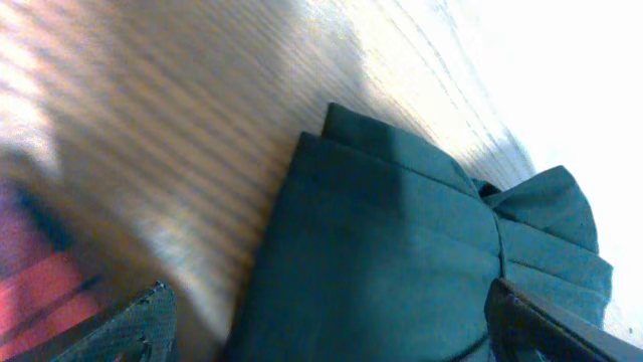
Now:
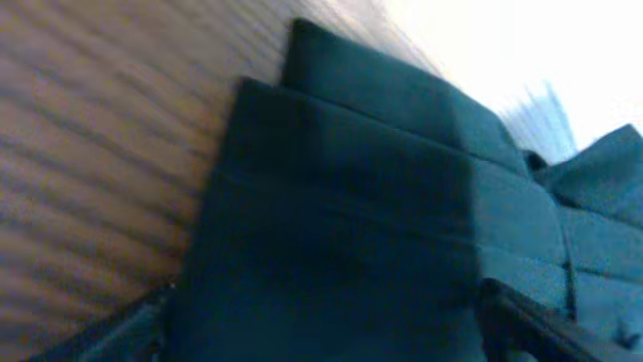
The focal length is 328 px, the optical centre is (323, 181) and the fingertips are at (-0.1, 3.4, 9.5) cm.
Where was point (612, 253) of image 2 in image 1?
[538, 253]
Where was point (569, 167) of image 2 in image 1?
[512, 194]
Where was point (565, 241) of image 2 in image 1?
[500, 240]
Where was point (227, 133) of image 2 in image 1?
[289, 161]
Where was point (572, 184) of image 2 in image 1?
[512, 205]
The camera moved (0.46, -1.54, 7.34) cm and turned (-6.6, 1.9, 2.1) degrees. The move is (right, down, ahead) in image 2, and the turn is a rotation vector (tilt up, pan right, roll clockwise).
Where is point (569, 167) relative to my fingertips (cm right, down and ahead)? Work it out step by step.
In image 1: (512, 194)
Lens distortion: small
Without the rotation = (512, 194) rotated by (6.6, -1.9, -2.1) degrees = (498, 150)
Parallax in x = 498 - 569 = -71 px
Pixels from centre = 498 - 323 = 175 px
Depth = (focal length · move right - pixels from centre · move ahead) / parallax = (328 · 0.46 - 175 · 7.34) / (-71) = (150.88 - 1284.5) / (-71) = -1133.62 / (-71) = 16.0 cm
Right of the camera ≈ 12.2 cm
Down from the camera ≈ -0.7 cm
Offset = (right, down, depth) - fingertips = (12.2, -0.7, 16.0) - (-0.1, 3.4, 9.5) = (12.3, -4.1, 6.5) cm
Would the fingertips close on that exact spot? no
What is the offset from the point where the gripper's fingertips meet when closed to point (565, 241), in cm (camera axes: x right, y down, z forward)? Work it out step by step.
In image 1: (500, 240)
Lens distortion: small
Without the rotation = (500, 240) rotated by (6.6, -1.9, -2.1) degrees = (485, 195)
Parallax in x = 485 - 565 = -80 px
Pixels from centre = 485 - 323 = 162 px
Depth = (focal length · move right - pixels from centre · move ahead) / parallax = (328 · 0.46 - 162 · 7.34) / (-80) = (150.88 - 1189.08) / (-80) = -1038.2 / (-80) = 13.0 cm
Right of the camera = (x - centre x) · depth / focal length = (565 - 323) · 13.0 / 328 = 9.6 cm
Down from the camera = (y - centre y) · depth / focal length = (241 - 181) · 13.0 / 328 = 2.4 cm
Offset = (right, down, depth) - fingertips = (9.6, 2.4, 13.0) - (-0.1, 3.4, 9.5) = (9.7, -1.0, 3.5) cm
Would the fingertips close on that exact spot? no
